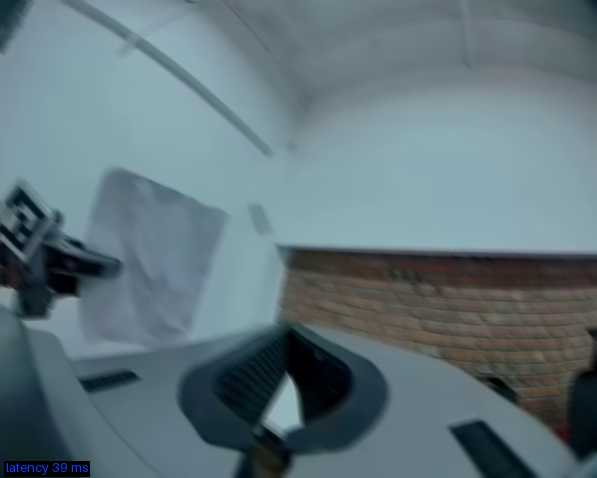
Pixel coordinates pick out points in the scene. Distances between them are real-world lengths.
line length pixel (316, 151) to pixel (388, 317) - 1.247 metres
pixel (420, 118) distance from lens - 0.877 metres
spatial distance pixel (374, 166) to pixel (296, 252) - 0.777 metres
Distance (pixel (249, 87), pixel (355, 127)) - 0.864 metres
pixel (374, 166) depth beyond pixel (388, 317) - 0.171 metres
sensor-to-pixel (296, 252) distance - 1.267 metres
